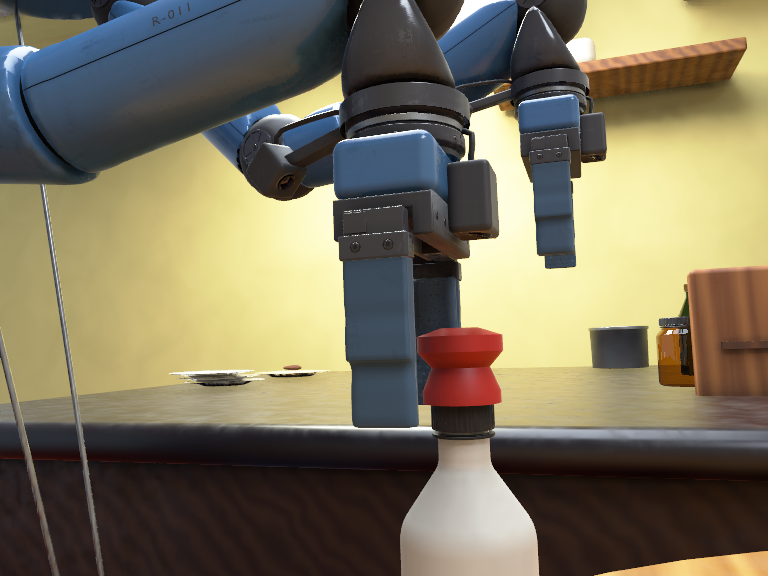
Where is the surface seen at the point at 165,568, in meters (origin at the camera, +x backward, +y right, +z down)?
(-0.952, -0.328, 0.421)

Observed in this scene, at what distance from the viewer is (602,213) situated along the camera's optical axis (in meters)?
2.617

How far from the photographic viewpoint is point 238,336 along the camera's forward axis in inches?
121.61

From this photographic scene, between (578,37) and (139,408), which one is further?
(578,37)

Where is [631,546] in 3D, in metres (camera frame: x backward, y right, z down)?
(-0.761, 0.297, 0.310)

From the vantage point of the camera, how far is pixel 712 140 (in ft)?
8.241

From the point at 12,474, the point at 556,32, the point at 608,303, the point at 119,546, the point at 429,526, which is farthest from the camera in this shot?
the point at 608,303

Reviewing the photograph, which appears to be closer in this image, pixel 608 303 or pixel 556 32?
pixel 556 32

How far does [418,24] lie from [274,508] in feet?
2.506

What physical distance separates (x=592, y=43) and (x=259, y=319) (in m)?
1.888

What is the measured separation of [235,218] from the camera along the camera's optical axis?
3145 mm

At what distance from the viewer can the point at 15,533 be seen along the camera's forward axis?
3.418 feet

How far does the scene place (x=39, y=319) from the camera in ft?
11.387

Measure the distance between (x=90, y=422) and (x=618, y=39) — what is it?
2.531 meters

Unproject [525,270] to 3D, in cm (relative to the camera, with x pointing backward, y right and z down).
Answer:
(-269.5, 60.2, -7.4)

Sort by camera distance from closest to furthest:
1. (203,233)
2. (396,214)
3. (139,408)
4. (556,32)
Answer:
(396,214) → (556,32) → (139,408) → (203,233)

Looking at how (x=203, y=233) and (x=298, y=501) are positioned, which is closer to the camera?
(x=298, y=501)

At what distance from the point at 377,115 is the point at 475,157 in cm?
256.4

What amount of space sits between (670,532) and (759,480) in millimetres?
120

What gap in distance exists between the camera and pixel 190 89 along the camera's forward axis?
342 mm

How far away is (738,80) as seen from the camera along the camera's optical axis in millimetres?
2500

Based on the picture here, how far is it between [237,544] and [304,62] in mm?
779

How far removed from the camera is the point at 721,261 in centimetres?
246.9
